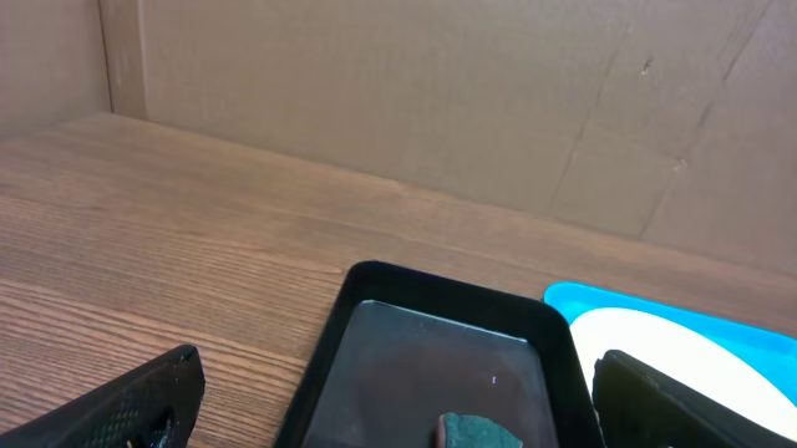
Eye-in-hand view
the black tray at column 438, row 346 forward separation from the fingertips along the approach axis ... 7 in
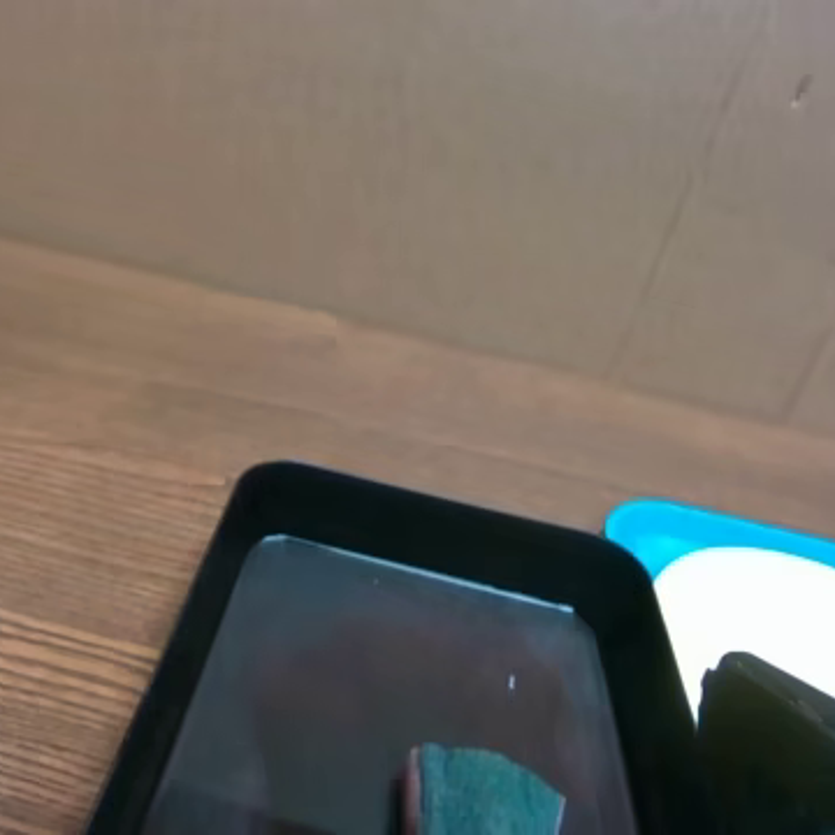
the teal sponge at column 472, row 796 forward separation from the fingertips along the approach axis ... 4 in
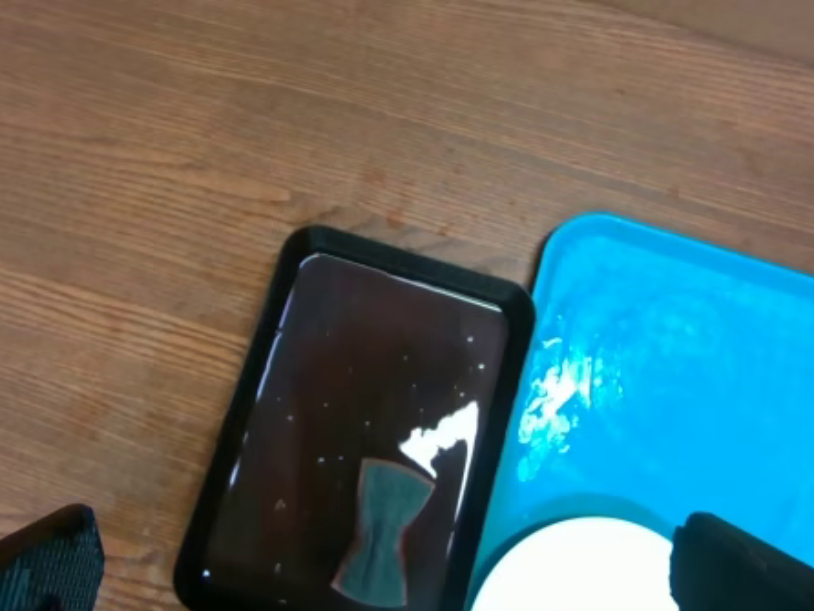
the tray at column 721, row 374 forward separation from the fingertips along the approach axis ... 13 in
